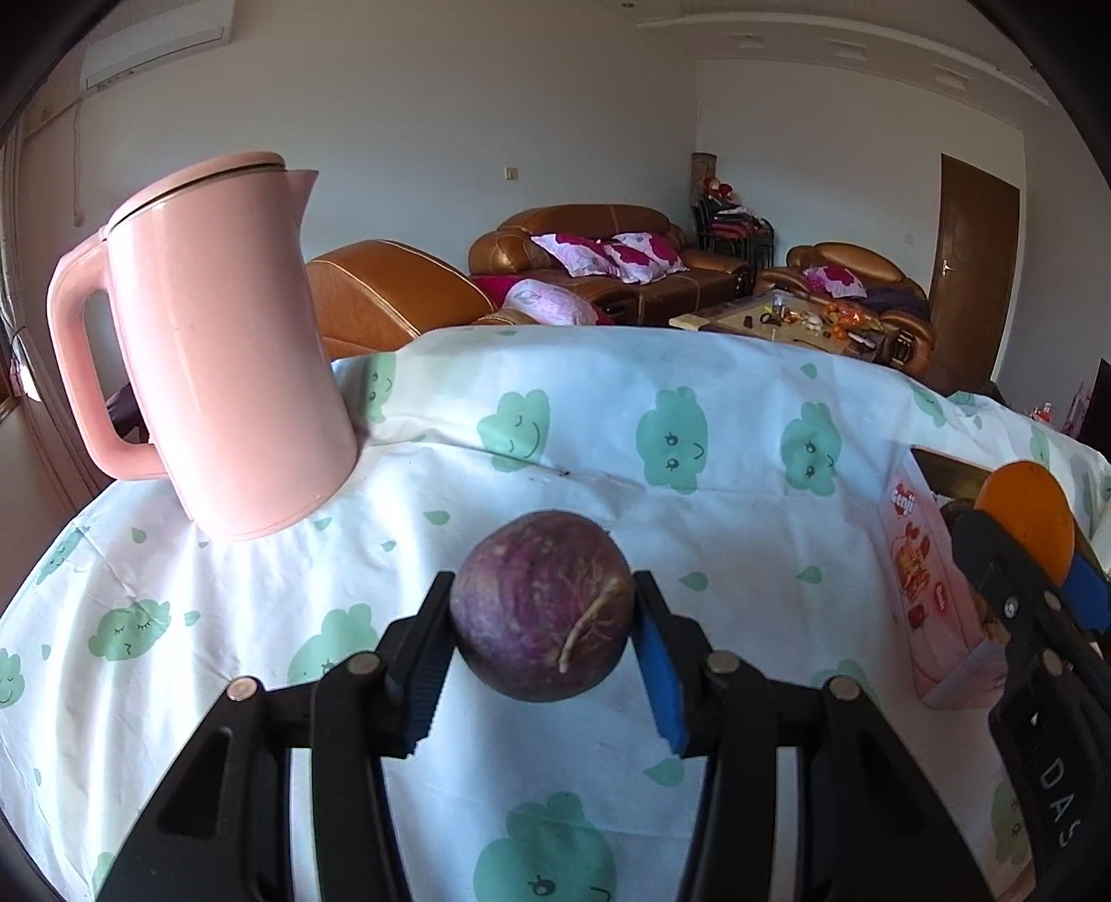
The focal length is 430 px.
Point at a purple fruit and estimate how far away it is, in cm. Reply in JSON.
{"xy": [541, 596], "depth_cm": 8.7}
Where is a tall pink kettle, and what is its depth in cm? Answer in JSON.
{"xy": [229, 208], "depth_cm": 13.3}
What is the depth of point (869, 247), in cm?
263.3
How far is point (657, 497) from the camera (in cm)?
23.4
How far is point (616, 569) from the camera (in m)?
0.10
